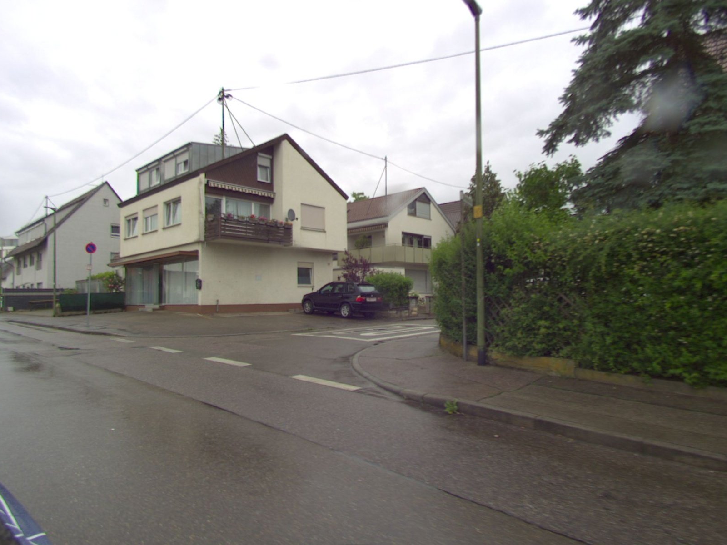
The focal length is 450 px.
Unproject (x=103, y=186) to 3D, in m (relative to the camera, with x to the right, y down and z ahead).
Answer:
(-26.36, -8.46, 45.59)

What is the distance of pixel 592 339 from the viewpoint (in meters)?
6.50

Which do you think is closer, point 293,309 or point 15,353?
point 15,353

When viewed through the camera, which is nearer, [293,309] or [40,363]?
[40,363]

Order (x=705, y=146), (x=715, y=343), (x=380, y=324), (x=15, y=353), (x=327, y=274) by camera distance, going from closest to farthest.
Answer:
1. (x=715, y=343)
2. (x=705, y=146)
3. (x=15, y=353)
4. (x=380, y=324)
5. (x=327, y=274)

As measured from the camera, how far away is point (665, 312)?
578 centimetres

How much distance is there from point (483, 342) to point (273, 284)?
18117 millimetres

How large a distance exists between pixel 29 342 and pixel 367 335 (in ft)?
34.5

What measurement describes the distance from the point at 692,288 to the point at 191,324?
1751cm

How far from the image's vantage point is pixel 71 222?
142 feet

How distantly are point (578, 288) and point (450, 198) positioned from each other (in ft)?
8.31

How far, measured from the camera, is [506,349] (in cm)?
742

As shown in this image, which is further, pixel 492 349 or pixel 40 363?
pixel 40 363

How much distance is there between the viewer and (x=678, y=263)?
5.68 meters

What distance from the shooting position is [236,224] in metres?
21.5

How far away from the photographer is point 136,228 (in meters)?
27.8

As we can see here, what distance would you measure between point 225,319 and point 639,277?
1818cm

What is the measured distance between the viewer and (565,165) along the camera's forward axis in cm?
915

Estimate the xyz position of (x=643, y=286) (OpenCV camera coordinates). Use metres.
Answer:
(3.71, 0.18, 6.05)

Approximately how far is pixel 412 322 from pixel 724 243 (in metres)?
17.5

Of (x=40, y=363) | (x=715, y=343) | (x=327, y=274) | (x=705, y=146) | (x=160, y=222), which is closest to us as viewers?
(x=715, y=343)

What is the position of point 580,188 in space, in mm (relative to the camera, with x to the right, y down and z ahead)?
(4358, -1642, 9158)

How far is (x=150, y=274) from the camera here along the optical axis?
29637 millimetres
